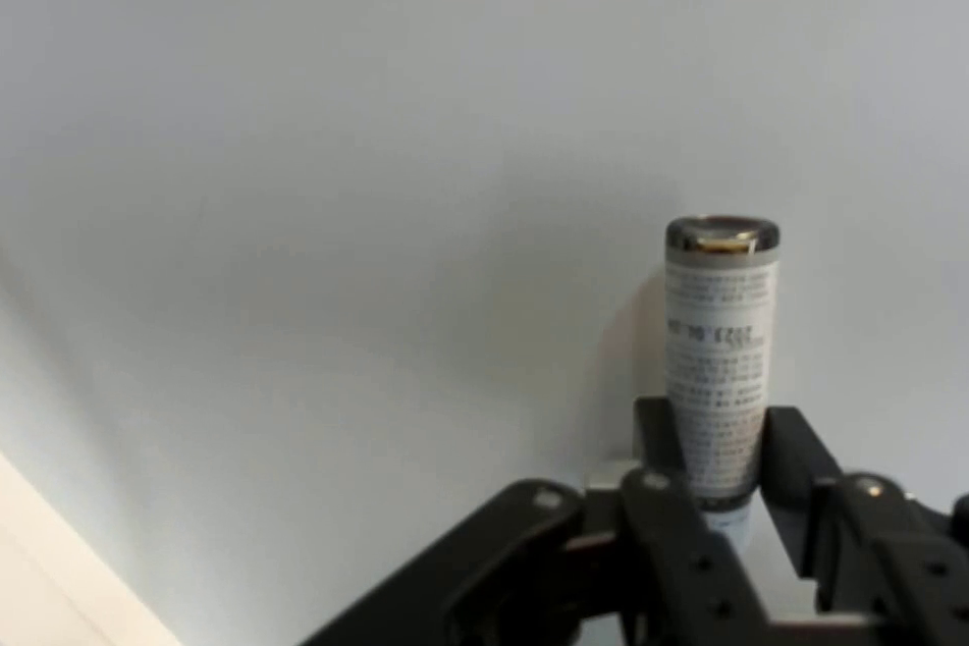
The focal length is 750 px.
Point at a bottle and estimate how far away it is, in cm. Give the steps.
Location: (720, 346)
Opposite edges: (665, 362), (769, 368)
Span in pixels = √((769 − 665)² + (368 − 362)²) = 104 px
Physical span ≈ 2.2 cm
Distance from the camera = focal length × physical span / span in pixels = 750 × 2.2 / 104 = 15.9 cm
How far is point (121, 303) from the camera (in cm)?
19.9
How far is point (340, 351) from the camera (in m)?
0.20
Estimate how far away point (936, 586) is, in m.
0.09
